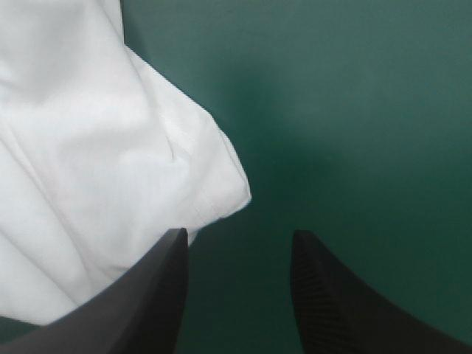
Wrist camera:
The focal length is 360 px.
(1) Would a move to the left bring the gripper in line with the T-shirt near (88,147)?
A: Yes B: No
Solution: A
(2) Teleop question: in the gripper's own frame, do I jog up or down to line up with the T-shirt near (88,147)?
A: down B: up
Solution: B
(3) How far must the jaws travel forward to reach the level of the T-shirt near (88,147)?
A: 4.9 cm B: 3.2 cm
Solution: A
